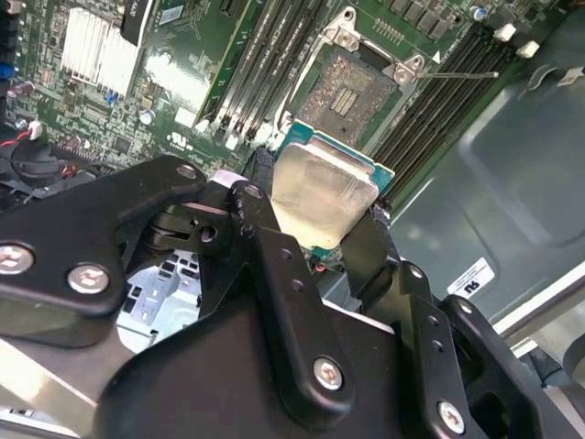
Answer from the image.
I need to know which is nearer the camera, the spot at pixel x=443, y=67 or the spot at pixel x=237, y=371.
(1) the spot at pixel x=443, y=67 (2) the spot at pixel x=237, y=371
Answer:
2
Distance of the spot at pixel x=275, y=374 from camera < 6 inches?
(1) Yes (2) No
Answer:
1
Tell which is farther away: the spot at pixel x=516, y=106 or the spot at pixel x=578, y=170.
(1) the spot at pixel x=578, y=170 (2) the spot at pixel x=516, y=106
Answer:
2
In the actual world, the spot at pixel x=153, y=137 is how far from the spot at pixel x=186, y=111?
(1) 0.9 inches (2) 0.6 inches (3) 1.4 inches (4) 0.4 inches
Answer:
3
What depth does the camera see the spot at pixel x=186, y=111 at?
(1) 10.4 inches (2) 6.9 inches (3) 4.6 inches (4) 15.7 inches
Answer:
1
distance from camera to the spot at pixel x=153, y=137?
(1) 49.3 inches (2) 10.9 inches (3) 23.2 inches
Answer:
2
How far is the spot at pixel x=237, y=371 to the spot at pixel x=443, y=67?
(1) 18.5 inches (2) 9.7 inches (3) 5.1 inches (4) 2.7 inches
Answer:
2
